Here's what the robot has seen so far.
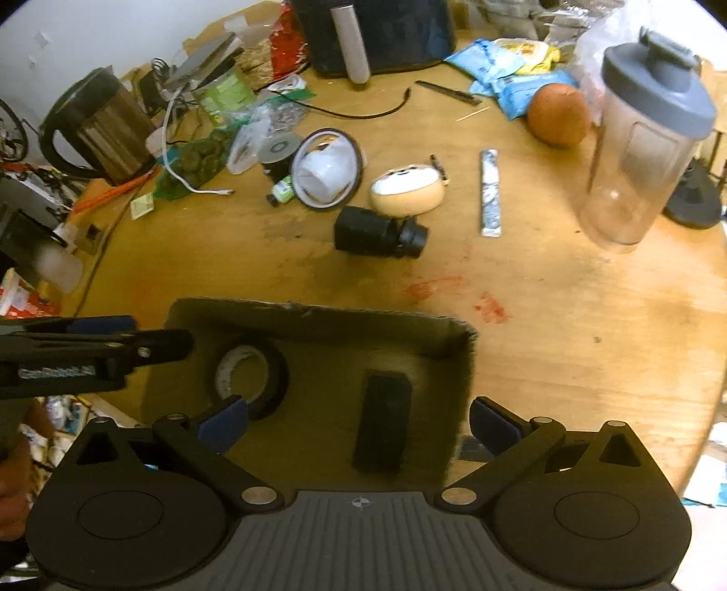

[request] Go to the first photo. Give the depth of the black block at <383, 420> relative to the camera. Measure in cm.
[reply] 23.5 cm.
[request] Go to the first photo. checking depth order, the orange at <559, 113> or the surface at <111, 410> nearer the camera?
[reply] The orange at <559, 113>.
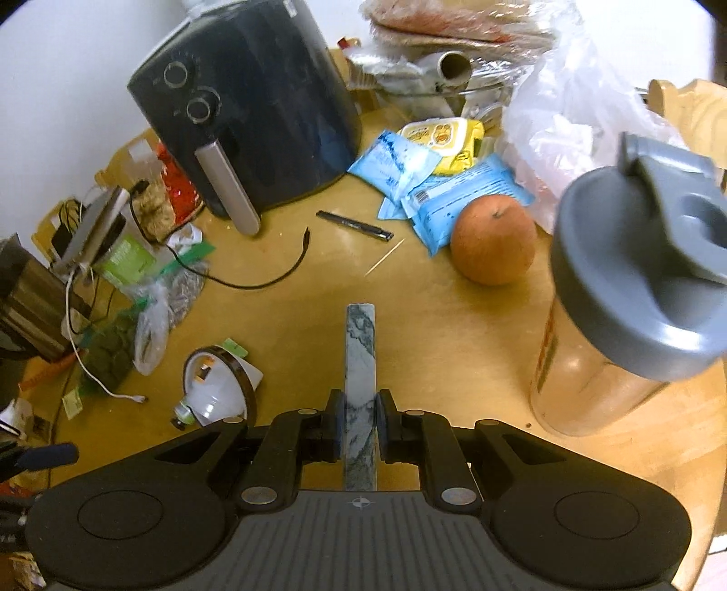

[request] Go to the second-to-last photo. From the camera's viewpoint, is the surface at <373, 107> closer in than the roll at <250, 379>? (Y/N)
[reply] N.
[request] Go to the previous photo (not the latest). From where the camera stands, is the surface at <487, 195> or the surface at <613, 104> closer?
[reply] The surface at <613, 104>.
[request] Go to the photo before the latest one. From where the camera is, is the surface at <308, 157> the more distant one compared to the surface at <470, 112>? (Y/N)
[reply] N.
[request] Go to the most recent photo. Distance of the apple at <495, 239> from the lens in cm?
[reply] 25.1 cm.
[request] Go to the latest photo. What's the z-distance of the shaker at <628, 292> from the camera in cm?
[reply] 7.8 cm.
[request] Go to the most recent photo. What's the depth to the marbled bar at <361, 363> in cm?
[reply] 12.9 cm.
